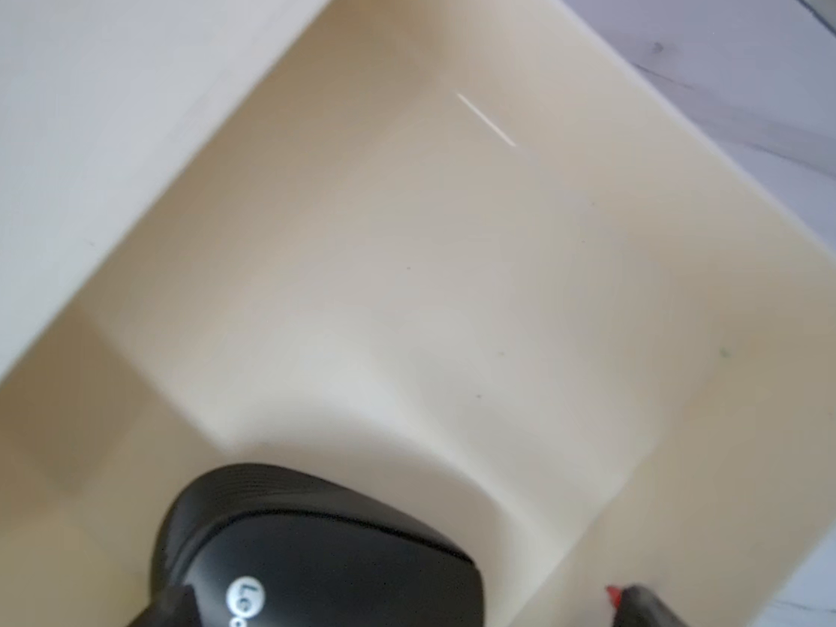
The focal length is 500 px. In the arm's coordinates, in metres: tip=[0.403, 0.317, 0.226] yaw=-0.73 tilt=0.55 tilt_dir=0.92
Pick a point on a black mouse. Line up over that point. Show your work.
Black mouse: at (341, 598)
Where the gripper would land: (414, 531)
Error right in the image: about -0.020 m
Error up in the image: about -0.015 m
Image right, in the arm's axes = (cos(yaw), sin(yaw)) = (cos(-0.73), sin(-0.73)) = (0.745, -0.667)
Image up, in the arm's axes = (-sin(yaw), cos(yaw)) = (0.667, 0.745)
Move = error right * image right + error up * image up = -0.020 * (0.745, -0.667) + (-0.015) * (0.667, 0.745) = (-0.025, 0.002) m
New position = tip + move = (0.403, 0.317) + (-0.025, 0.002) = (0.378, 0.319) m
Distance to move = sqrt((-0.025)^2 + 0.002^2) = 0.025 m
Already lined up (within 0.02 m)? 0.025 >= 0.02, so no
